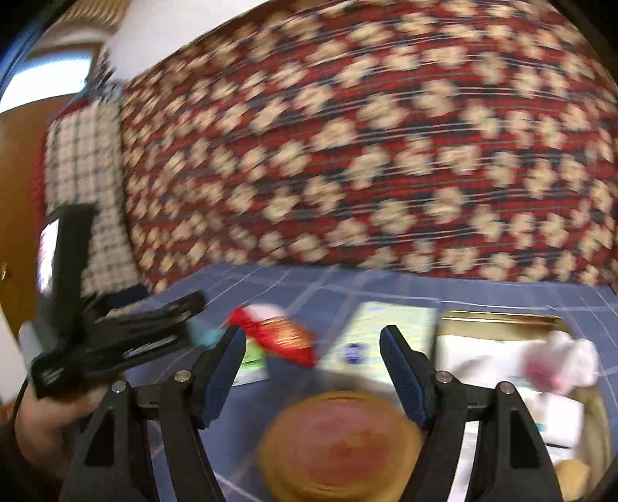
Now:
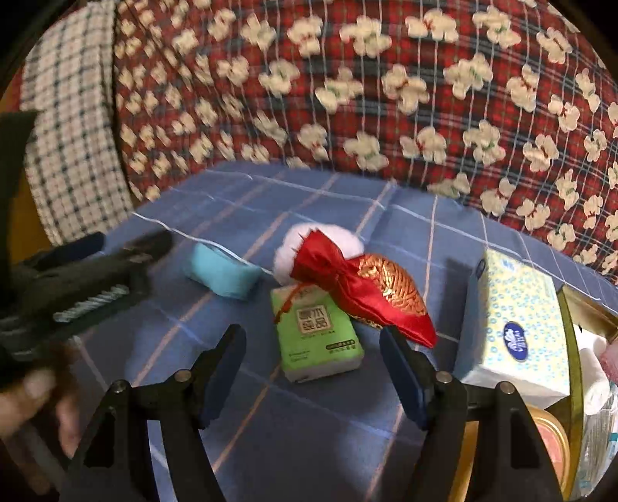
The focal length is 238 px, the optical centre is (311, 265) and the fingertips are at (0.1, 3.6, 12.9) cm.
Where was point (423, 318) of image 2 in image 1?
[304, 349]
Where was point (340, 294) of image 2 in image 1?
[256, 339]
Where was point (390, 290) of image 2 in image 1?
[282, 335]
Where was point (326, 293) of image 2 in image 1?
[252, 340]
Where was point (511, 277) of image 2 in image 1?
[373, 316]
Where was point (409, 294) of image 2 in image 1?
[295, 336]
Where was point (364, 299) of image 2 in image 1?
[267, 340]
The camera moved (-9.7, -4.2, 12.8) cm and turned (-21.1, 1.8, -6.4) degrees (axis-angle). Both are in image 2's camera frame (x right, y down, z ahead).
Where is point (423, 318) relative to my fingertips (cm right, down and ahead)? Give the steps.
Match in image 1: (304, 349)
Lens distortion: too large to triangulate
Depth ≈ 14.9 cm
Right of the camera ≈ 7.7 cm
Down from the camera ≈ 3.7 cm
From the fingertips = (right, down, depth) - fingertips = (7.7, 3.7, 14.9) - (0.1, 3.6, 12.9) = (7.6, 0.1, 2.0) cm
If I closed now, would that point be between the fingertips? no
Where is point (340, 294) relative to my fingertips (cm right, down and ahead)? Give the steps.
Match in image 1: (256, 339)
Lens distortion: small
With the camera's turn undone = (256, 339) rotated by (21.1, -1.8, 6.4) degrees = (247, 243)
Disparity in x = 247 - 340 = -93 px
Pixels from centre = 247 - 311 = -64 px
Depth = (focal length * move right - pixels from centre * move ahead) / disparity = (238 * (-9.7) - (-64) * 12.8) / (-93) = (-2308.6 - (-819.2)) / (-93) = -1489.4 / (-93) = 16.0 cm
Right of the camera = (x - centre x) * depth / focal length = (340 - 311) * 16.0 / 238 = 1.9 cm
Down from the camera = (y - centre y) * depth / focal length = (294 - 265) * 16.0 / 238 = 1.9 cm
From the fingertips = (right, down, depth) - fingertips = (1.9, 1.9, 16.0) - (0.1, 3.6, 12.9) = (1.8, -1.7, 3.1) cm
If I closed now, would that point be between the fingertips? no
